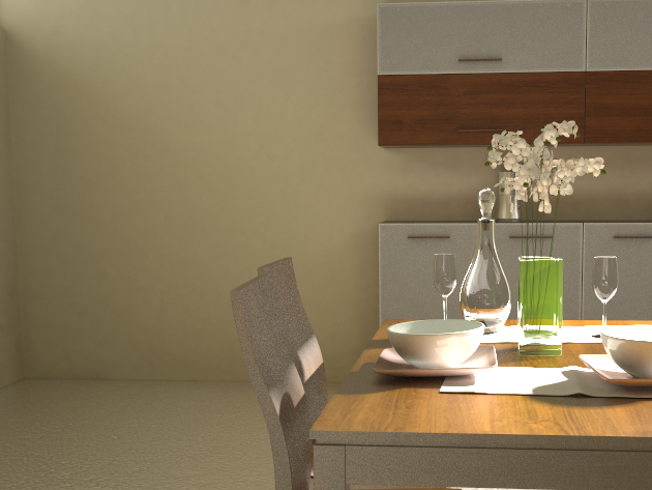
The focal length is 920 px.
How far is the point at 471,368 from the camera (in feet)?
6.60

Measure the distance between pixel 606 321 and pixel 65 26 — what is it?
4188 millimetres

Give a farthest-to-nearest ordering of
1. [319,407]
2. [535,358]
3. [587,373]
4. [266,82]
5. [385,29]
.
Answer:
1. [266,82]
2. [385,29]
3. [319,407]
4. [535,358]
5. [587,373]

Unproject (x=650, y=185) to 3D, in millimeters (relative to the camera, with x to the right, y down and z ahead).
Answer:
(1921, -351, 5345)

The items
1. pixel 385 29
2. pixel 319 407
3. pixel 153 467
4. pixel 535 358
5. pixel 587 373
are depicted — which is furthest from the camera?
pixel 385 29

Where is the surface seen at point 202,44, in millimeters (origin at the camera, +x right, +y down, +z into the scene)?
(-748, -1219, 5730)

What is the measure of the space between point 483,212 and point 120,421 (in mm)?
2900

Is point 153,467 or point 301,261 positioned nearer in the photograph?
point 153,467

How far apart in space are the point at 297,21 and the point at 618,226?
2260 mm

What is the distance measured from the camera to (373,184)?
562 cm

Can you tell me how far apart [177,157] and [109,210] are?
21.9 inches

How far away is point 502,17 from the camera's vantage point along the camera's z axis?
510 cm

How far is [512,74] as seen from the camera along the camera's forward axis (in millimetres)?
5106

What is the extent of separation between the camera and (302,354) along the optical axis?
260 centimetres

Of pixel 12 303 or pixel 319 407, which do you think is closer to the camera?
pixel 319 407

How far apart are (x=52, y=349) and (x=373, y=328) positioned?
209 centimetres

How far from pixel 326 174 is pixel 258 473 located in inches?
88.3

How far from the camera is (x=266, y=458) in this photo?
13.7 feet

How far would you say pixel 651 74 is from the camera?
498 cm

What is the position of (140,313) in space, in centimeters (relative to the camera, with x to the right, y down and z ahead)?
(-118, 44, 591)

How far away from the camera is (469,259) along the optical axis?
521 centimetres

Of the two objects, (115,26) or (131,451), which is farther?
(115,26)

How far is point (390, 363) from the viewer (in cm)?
220
